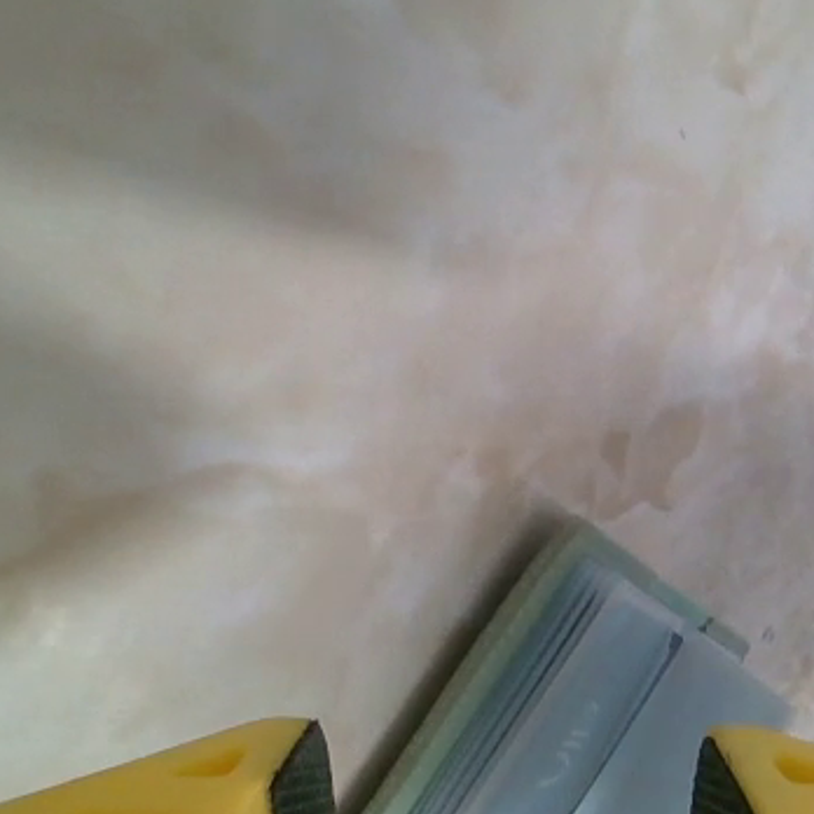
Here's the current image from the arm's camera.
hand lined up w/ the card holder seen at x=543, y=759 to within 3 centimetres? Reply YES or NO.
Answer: NO.
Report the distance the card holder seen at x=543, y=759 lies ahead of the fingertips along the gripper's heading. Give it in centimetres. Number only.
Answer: 6.7
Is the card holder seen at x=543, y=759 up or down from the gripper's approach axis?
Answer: down
